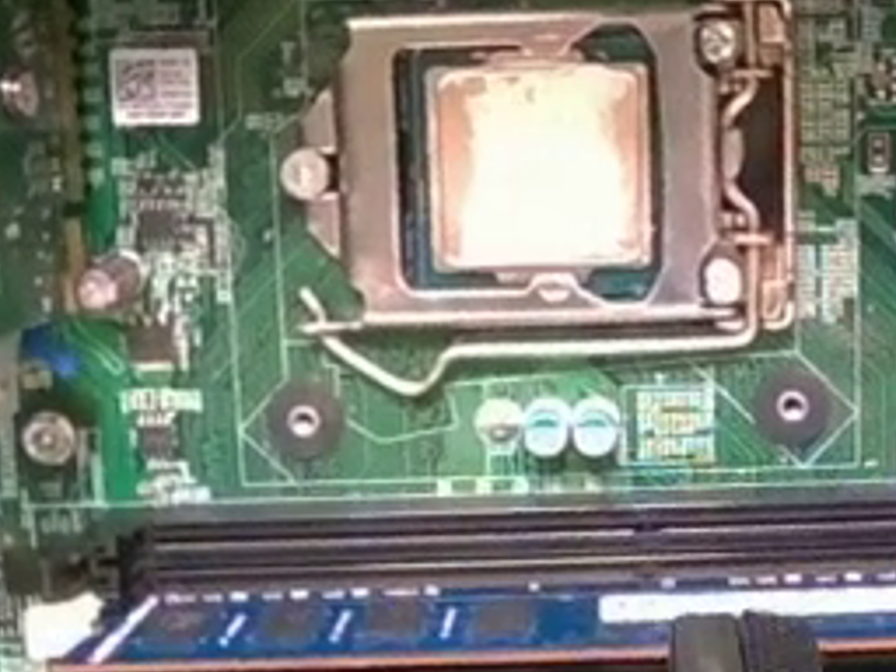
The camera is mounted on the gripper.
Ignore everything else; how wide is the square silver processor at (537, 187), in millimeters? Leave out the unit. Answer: 32
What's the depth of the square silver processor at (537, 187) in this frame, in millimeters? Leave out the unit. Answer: 204
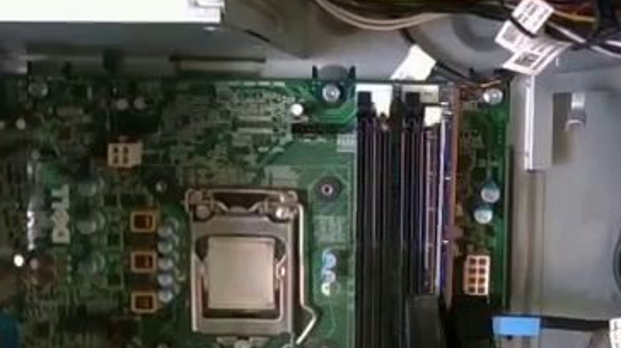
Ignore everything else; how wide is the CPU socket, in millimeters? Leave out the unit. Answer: 51
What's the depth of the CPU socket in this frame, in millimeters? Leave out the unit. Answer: 303
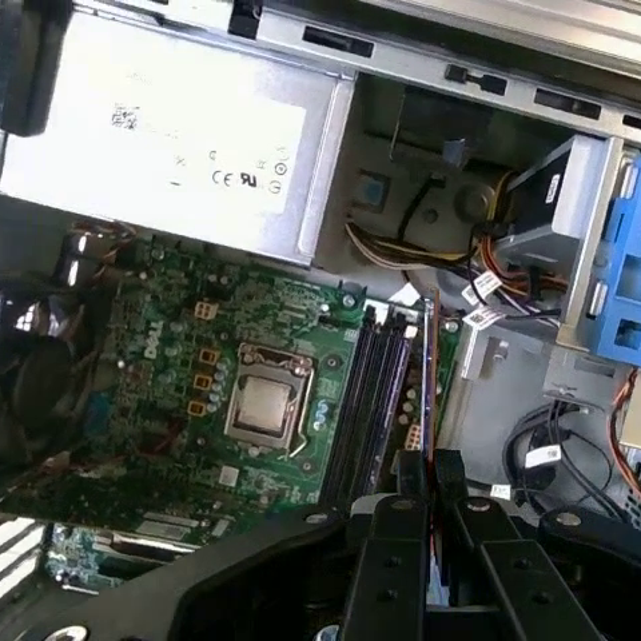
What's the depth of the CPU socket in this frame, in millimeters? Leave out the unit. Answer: 359
